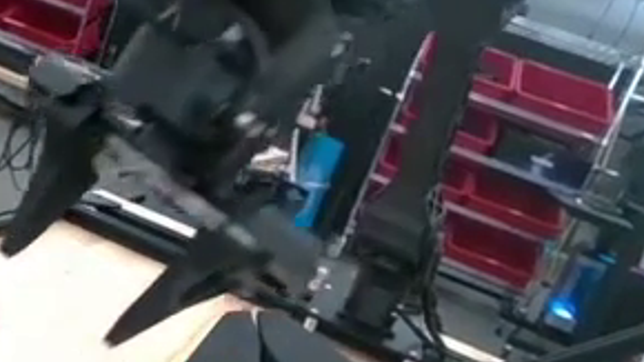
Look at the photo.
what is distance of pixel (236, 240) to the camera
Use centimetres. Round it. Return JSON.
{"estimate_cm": 33}
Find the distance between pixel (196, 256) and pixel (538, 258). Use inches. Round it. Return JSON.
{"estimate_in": 139}
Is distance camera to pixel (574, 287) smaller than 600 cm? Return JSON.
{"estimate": true}
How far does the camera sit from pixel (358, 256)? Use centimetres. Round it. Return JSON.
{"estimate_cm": 77}
